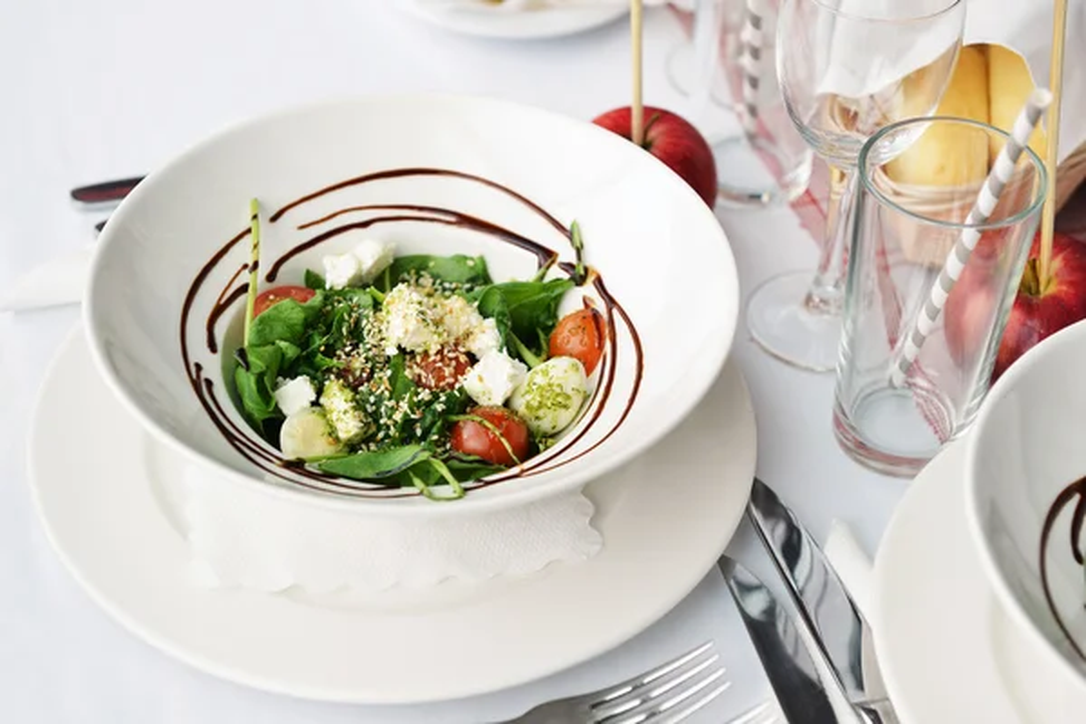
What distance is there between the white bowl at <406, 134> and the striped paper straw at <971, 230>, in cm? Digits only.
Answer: 25.7
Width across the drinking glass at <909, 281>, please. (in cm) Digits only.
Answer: 6.5
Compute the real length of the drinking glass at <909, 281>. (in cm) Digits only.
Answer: 14.6
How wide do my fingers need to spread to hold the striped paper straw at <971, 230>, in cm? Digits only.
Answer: 0.5
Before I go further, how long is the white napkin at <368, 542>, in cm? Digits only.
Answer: 15.7
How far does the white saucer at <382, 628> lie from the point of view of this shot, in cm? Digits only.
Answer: 71.6
